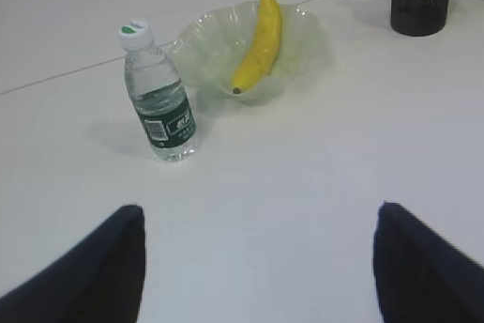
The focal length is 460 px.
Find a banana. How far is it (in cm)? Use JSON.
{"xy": [256, 64], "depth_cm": 62.2}
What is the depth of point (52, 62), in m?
0.77
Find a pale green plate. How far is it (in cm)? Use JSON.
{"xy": [210, 48], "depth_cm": 69.4}
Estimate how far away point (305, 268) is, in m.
0.43
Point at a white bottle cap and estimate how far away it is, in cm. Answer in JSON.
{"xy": [135, 34], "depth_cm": 44.9}
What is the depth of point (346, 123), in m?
0.56
